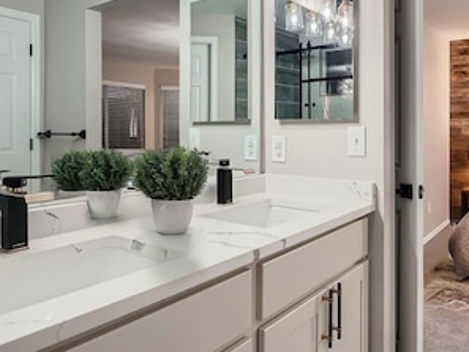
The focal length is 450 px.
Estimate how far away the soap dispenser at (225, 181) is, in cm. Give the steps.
Edge pixels: (224, 159), (224, 204)
True size ~ 19.3 cm
Size in pixels = 204 - 159 = 45 px
Distance = focal length * true size / size in pixels = 450 * 19.3 / 45 = 193.0 cm
